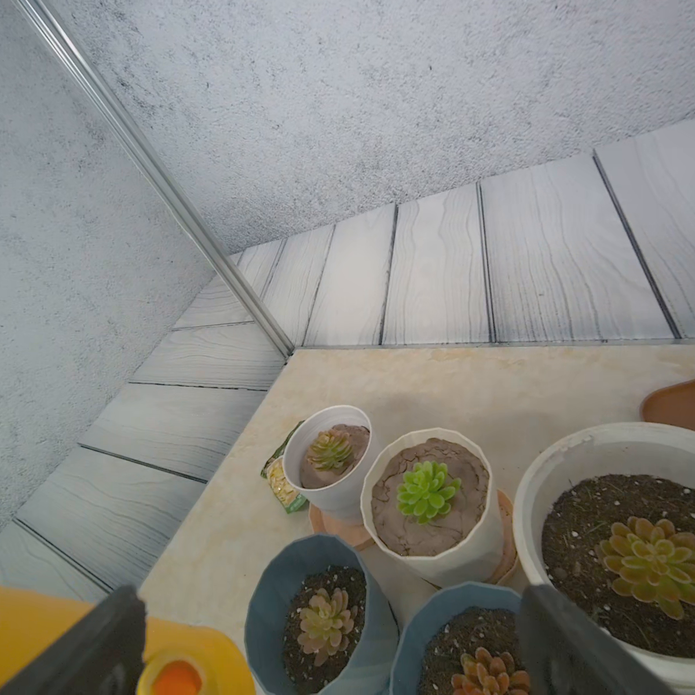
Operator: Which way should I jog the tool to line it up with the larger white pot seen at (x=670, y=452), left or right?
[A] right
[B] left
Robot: [A]
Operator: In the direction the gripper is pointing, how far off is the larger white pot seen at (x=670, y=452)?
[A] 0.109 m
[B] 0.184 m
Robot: [B]
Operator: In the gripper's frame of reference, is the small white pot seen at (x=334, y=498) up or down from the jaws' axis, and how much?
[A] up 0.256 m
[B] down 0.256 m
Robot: [B]
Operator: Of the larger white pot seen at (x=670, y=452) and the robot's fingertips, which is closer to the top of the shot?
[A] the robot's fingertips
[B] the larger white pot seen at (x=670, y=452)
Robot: [B]
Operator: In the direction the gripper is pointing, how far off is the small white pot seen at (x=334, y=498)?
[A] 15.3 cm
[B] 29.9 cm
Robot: [B]
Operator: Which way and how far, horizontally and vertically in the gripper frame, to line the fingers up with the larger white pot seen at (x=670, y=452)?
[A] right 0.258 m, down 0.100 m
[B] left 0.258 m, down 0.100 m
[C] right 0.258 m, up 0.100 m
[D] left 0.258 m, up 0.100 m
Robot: [A]
